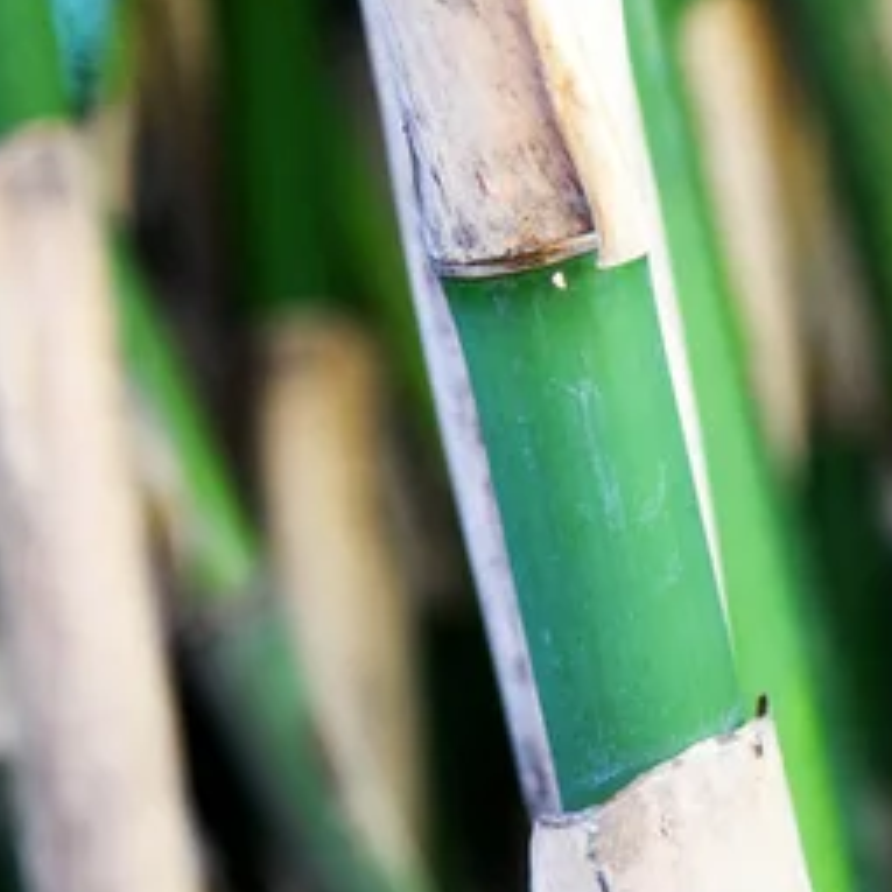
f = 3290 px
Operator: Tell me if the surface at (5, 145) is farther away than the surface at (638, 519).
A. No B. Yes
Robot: B
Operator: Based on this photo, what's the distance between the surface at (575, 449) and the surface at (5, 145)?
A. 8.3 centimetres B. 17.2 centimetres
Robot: B
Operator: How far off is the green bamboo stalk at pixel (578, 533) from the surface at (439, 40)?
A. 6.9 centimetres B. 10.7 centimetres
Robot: A
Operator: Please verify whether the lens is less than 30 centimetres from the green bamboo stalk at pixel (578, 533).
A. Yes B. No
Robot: B
